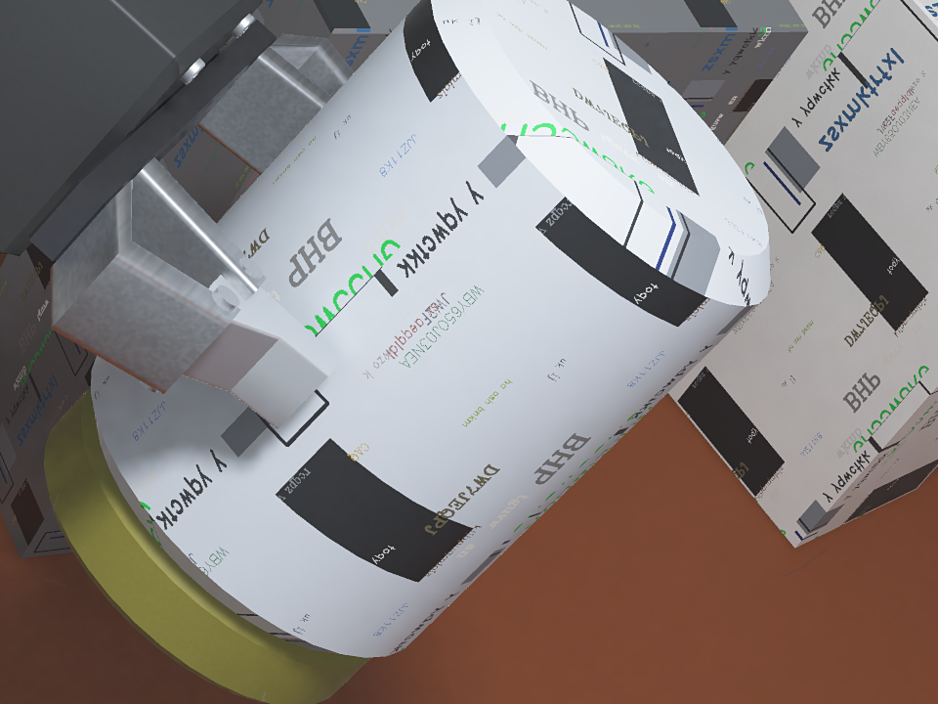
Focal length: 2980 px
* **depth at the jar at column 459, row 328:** 49 cm
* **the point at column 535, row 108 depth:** 48 cm
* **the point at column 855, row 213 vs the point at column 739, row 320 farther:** the point at column 855, row 213
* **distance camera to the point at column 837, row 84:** 84 cm
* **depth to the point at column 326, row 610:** 52 cm
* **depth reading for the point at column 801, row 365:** 87 cm
